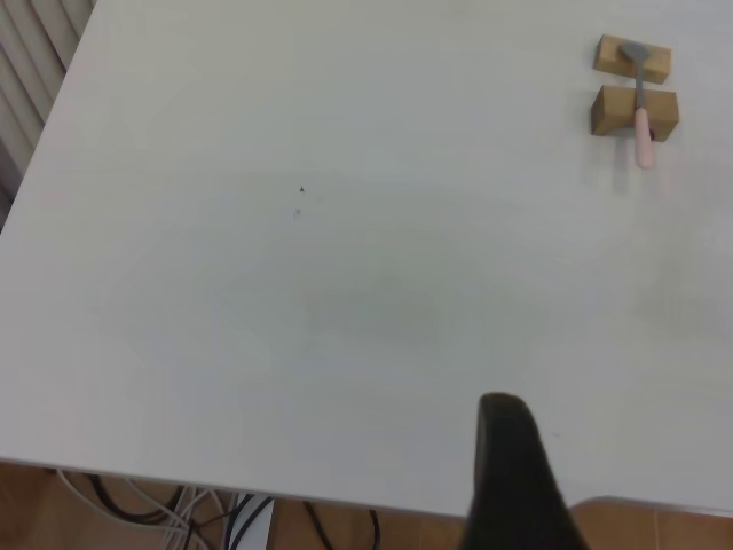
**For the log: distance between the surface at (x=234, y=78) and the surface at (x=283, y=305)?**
Between the surface at (x=234, y=78) and the surface at (x=283, y=305), the distance is 22cm.

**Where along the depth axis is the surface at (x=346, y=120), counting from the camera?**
The distance between the lens and the surface at (x=346, y=120) is 59cm.

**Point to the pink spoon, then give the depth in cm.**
(x=640, y=120), 55cm

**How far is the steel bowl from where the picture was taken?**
This photo doesn't show any steel bowl.

